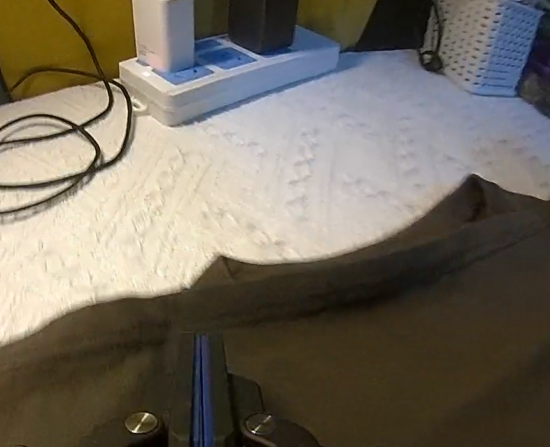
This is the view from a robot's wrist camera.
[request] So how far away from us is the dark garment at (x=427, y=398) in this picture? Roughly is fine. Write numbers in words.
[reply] Fourteen centimetres.
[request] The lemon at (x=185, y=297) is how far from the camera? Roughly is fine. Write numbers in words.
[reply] Not visible.
